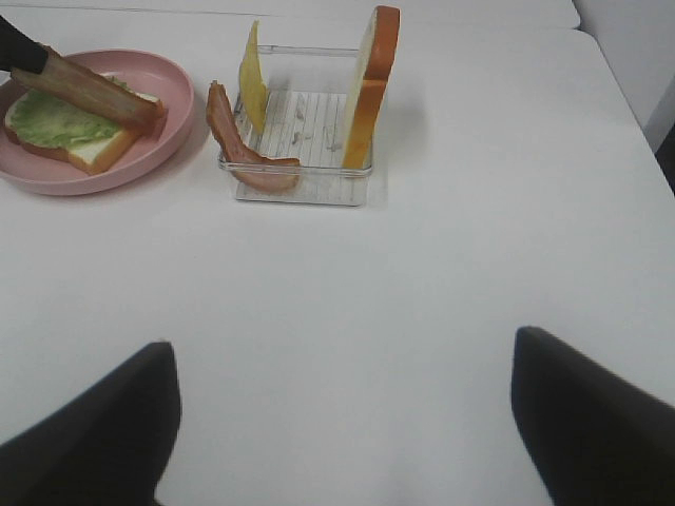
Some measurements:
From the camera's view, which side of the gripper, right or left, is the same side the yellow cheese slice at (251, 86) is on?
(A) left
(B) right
(A)
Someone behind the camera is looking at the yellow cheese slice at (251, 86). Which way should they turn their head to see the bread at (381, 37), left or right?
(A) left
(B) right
(B)
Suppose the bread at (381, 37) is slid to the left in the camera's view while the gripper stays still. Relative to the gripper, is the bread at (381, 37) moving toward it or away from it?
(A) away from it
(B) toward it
(B)
